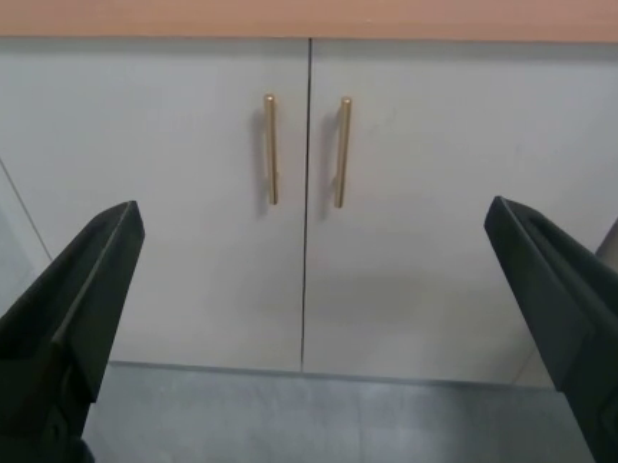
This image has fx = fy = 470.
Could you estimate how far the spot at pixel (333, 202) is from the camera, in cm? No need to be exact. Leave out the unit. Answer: 61
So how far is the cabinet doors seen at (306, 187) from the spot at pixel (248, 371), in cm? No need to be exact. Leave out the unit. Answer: 60
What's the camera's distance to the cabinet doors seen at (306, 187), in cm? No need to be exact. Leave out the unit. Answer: 62
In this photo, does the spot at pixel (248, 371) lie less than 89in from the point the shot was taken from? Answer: Yes
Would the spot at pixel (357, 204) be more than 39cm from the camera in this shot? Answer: Yes
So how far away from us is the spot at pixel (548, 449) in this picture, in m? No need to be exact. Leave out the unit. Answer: 0.97
